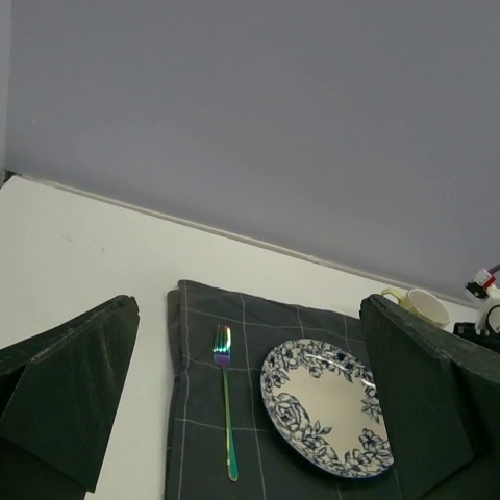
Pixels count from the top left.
> How far sideways must you move the gripper to be aligned with the cloth seen at (x=275, y=473)? Measure in centimetres.
1.7 cm right.
> How far past the fingertips, in the pointing direction, is the cloth seen at (x=275, y=473)? Measure in centimetres.
About 1.8 cm.
> remaining end effector advance to the fork seen at (x=222, y=343)? Measure in centimetres.
About 18.8 cm.
> For the fork seen at (x=222, y=343), what's the left/right correction for the gripper? Measure in centimetres.
5.5 cm left.
